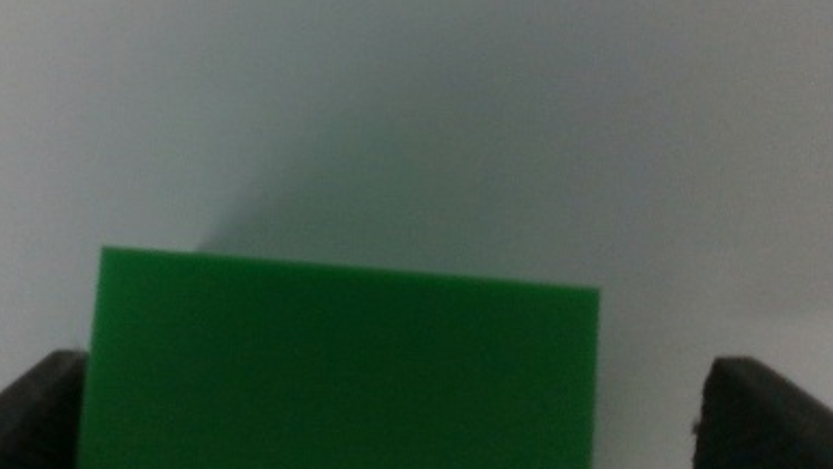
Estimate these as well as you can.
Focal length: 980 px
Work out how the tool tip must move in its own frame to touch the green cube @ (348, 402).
0.6 centimeters left; 1.2 centimeters up; 1.1 centimeters back.
